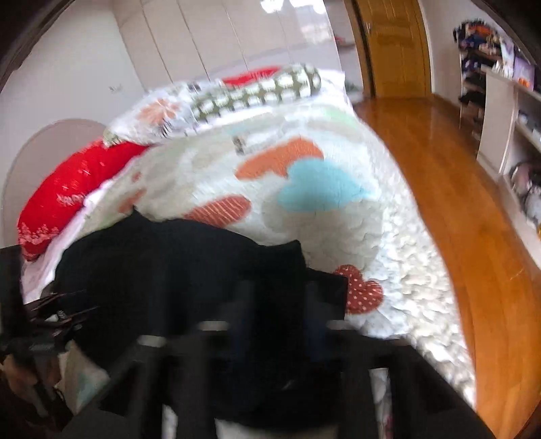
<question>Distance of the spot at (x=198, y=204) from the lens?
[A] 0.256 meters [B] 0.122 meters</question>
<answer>A</answer>
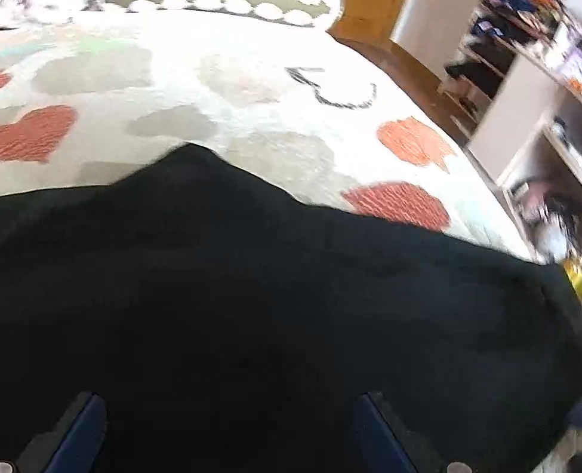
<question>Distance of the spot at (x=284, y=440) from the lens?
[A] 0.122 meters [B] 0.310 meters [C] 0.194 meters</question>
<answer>A</answer>
